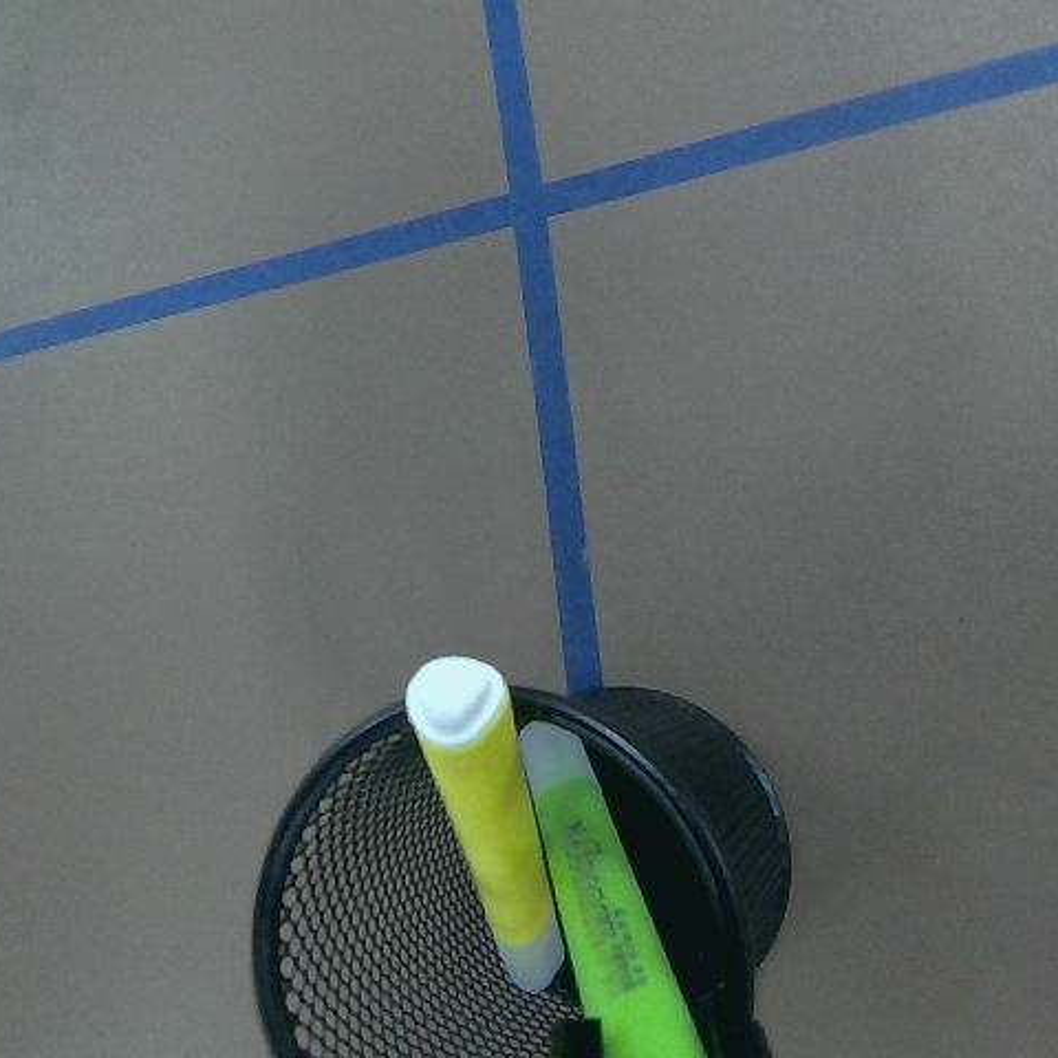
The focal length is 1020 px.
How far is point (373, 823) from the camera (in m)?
0.209
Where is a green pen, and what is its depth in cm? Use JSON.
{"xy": [624, 975], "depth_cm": 16.5}
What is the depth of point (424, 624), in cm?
28.5
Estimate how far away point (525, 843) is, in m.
0.185
